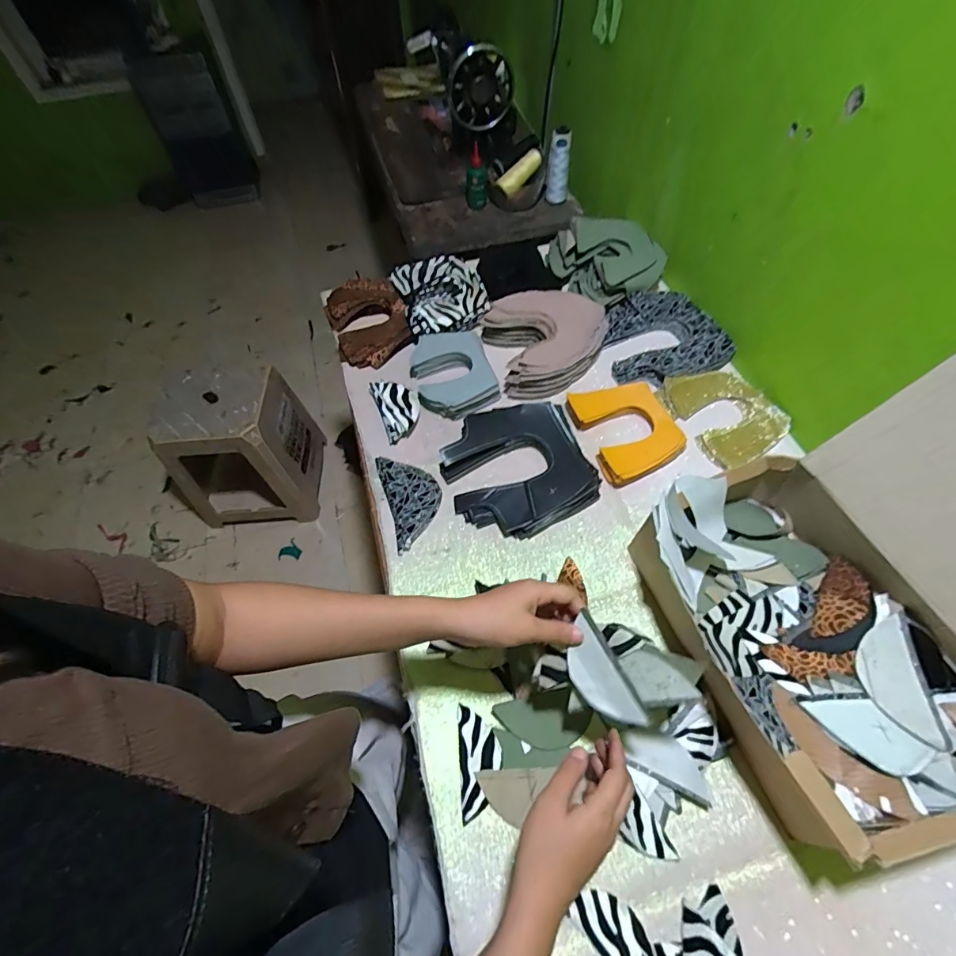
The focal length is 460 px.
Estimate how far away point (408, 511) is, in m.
0.62
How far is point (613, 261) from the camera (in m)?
0.79
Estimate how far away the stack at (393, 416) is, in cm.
71.0
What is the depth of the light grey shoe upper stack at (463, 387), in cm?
73.4
